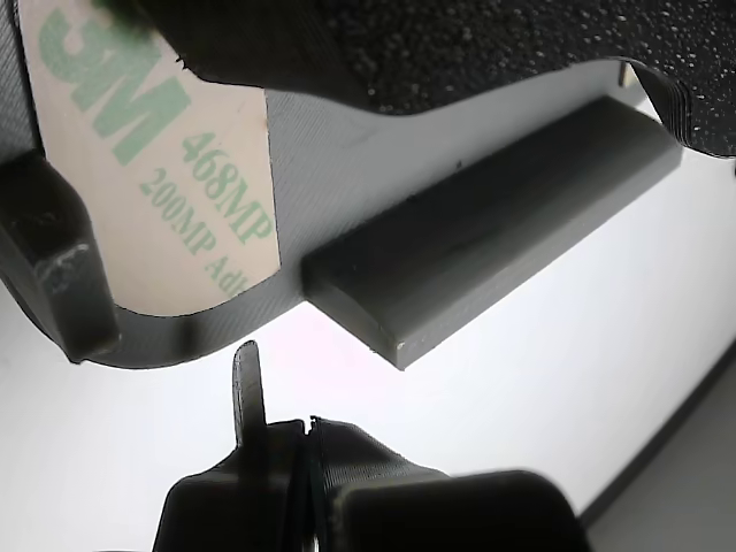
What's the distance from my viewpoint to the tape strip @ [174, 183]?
0.094 metres.
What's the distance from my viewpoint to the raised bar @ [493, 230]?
0.129 metres.
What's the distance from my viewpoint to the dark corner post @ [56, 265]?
0.064 metres.
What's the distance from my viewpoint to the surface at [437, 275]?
0.121 metres.
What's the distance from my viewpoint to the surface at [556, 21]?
0.062 metres.
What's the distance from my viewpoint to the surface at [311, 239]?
0.121 metres.
